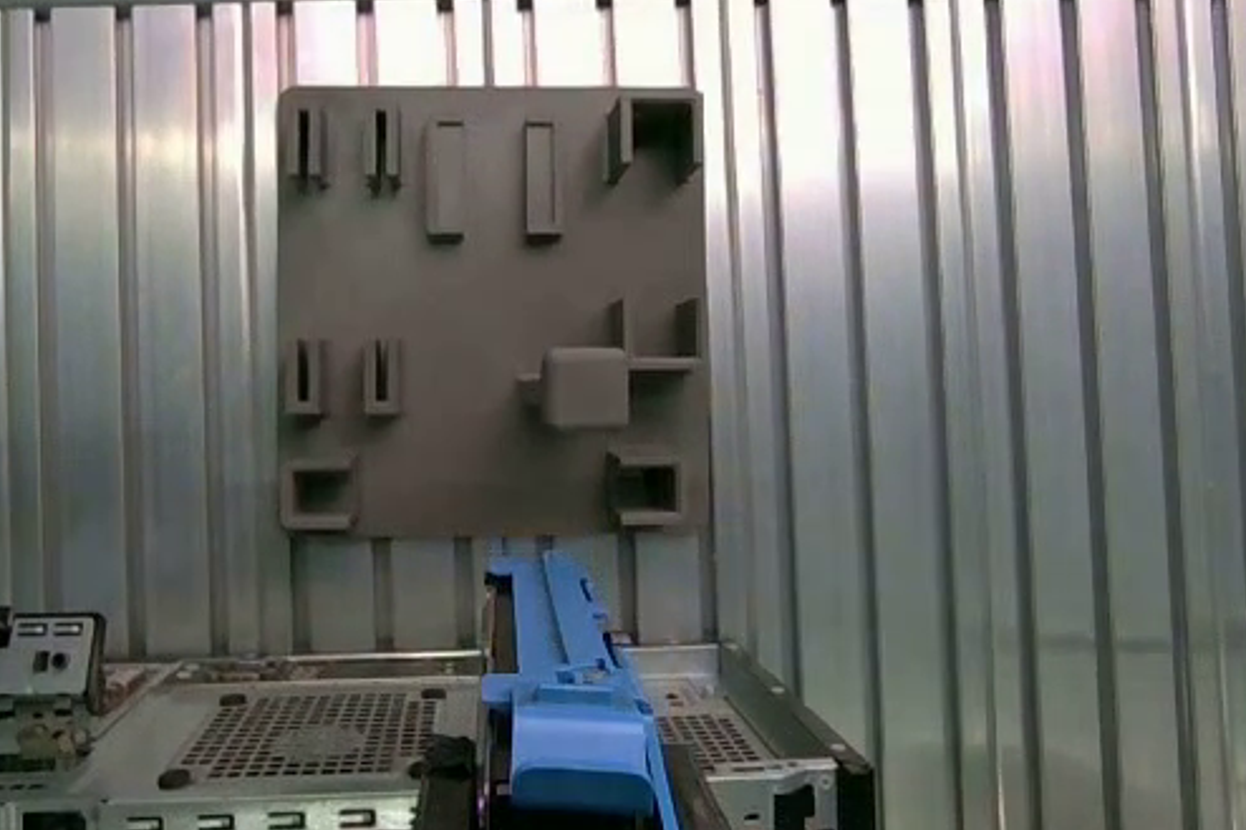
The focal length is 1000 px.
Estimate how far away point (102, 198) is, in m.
0.484
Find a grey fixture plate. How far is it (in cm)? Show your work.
Location: (477, 235)
Edge pixels: (494, 89), (494, 536)
Size in the image = 536 - 89 = 447 px
Real size ≈ 21.5 cm
Distance from the camera = focal length * real size / size in the image = 1000 * 21.5 / 447 = 48.1 cm
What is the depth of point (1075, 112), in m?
0.506
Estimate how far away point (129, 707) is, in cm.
40.0
